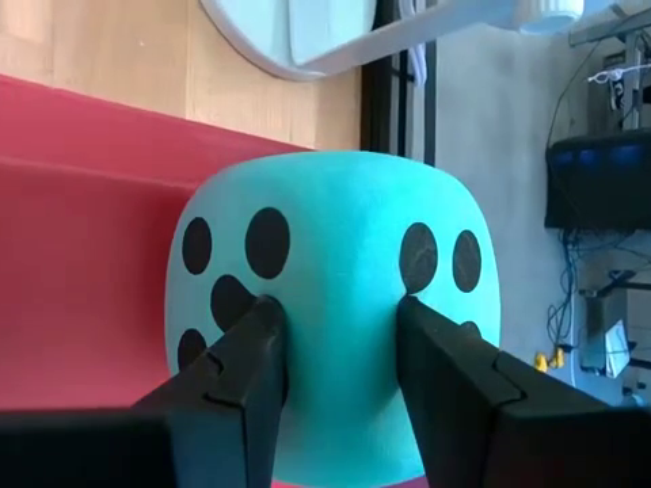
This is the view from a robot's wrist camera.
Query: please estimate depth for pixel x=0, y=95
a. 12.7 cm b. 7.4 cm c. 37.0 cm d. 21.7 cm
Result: a
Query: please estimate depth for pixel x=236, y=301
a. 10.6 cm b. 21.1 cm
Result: a
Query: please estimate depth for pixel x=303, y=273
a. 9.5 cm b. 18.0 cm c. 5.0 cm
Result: a
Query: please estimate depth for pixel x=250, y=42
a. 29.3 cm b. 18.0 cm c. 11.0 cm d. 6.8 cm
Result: b
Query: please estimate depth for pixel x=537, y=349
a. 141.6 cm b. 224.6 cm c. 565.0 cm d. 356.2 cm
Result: b
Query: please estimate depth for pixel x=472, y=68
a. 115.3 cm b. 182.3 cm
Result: b
